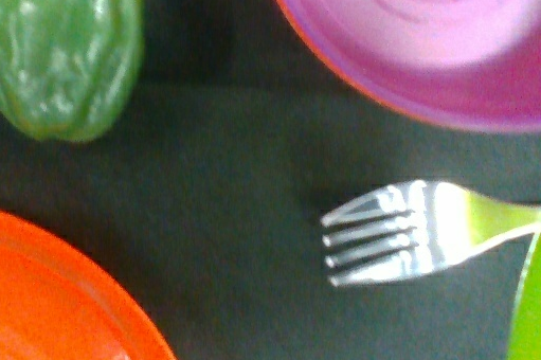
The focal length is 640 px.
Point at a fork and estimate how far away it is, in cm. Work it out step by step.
Position in the image: (414, 233)
Edges: (422, 180), (439, 271)
Size in pixels = √((439 - 422)² + (271 - 180)²) = 93 px
True size ≈ 2.9 cm
Depth = focal length × true size / size in pixels = 640 × 2.9 / 93 = 20.0 cm
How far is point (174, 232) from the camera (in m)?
0.205
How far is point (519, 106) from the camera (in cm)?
16.5
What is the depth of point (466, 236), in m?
0.202
